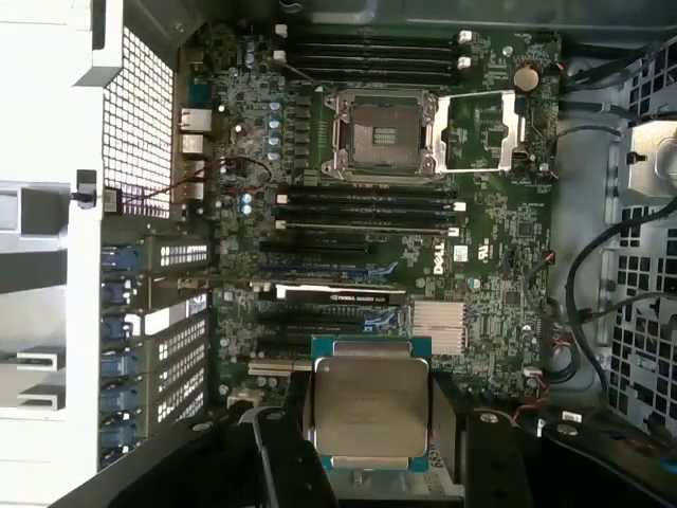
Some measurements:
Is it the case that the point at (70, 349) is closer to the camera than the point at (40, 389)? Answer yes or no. yes
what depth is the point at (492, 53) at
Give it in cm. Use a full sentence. The camera is separated from the point at (492, 53) by 34.4cm.
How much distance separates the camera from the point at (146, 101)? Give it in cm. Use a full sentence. Looking through the camera, the point at (146, 101) is about 27.1cm away.
